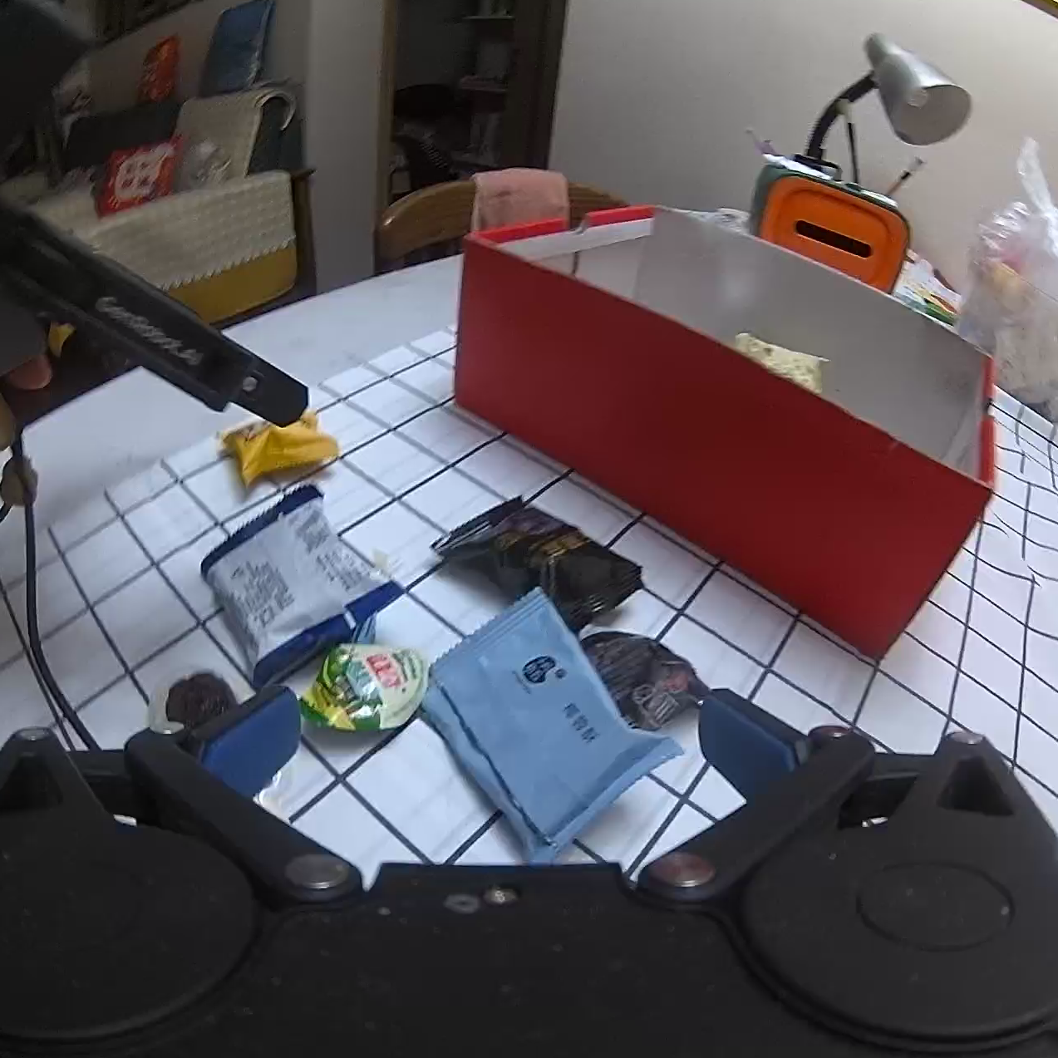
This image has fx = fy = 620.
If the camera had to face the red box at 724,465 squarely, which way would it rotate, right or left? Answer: right
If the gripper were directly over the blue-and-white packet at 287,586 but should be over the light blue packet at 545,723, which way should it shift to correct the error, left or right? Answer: right
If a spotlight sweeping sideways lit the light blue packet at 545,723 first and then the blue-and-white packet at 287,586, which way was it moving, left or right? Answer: left
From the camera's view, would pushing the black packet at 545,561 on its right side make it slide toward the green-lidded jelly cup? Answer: yes
